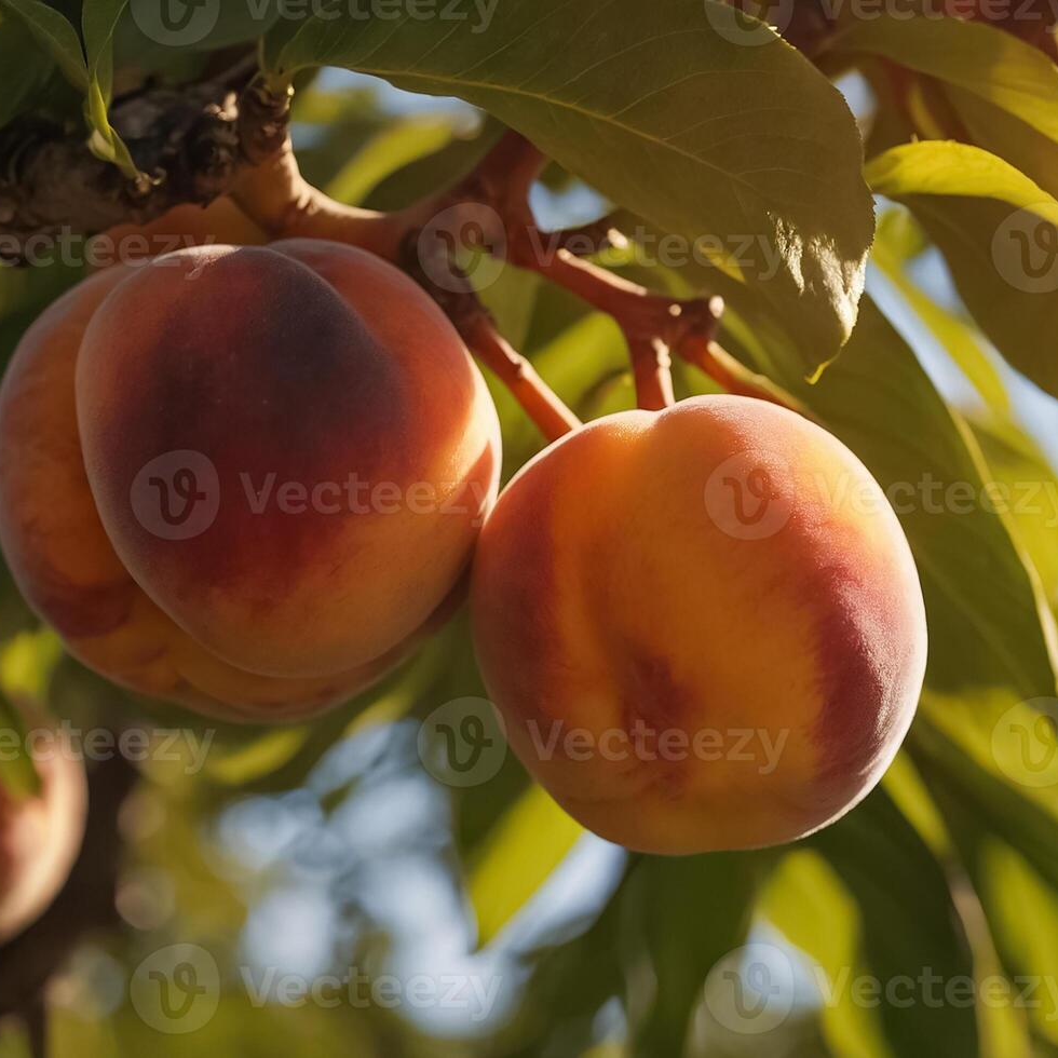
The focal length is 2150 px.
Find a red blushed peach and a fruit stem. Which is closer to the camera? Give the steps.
Red blushed peach: at (241, 472), depth ≈ 27.8 cm
Fruit stem: at (516, 374), depth ≈ 32.9 cm
Depths: 27.8 < 32.9
Closer to the camera: red blushed peach
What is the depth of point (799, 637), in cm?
28.0
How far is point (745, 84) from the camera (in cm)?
27.4
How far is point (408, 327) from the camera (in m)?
0.298
